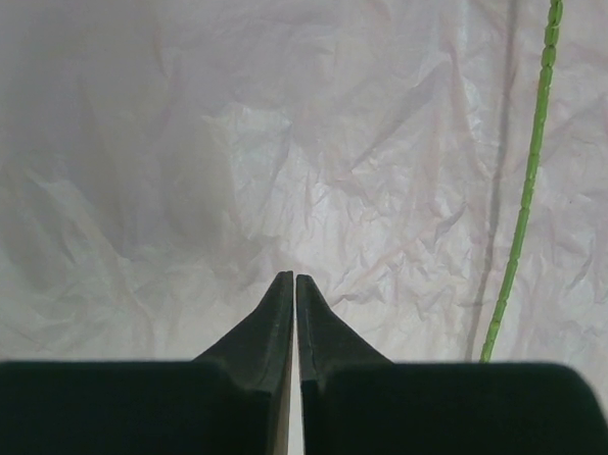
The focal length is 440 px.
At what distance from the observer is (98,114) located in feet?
0.527

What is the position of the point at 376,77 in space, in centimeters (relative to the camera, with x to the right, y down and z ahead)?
(3.3, -6.9, 20.0)

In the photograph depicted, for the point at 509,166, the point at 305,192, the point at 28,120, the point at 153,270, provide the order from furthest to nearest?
the point at 509,166, the point at 305,192, the point at 153,270, the point at 28,120

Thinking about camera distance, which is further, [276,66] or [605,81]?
[605,81]

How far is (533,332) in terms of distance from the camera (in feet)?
0.824

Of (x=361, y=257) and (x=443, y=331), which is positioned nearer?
(x=361, y=257)

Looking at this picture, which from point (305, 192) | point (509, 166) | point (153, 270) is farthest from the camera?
point (509, 166)

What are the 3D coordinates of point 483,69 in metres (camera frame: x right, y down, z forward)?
(0.089, -0.078, 0.215)

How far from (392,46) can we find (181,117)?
10.1cm

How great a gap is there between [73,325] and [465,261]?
0.186m

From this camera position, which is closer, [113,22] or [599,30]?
[113,22]

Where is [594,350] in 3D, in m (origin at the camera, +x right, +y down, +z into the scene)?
(0.173, 0.074, 0.260)

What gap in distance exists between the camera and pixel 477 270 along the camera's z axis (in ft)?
0.770

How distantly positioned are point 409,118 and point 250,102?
7.6 cm

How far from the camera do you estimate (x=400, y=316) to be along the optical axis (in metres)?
0.227

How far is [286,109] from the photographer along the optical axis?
188 mm

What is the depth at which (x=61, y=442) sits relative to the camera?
30mm

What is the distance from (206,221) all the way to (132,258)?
3.2cm

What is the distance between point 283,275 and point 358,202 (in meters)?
0.074

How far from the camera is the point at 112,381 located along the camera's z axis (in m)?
0.033

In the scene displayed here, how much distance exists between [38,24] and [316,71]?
0.348ft

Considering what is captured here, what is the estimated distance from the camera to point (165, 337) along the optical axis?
182 mm

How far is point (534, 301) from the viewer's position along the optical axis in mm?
248
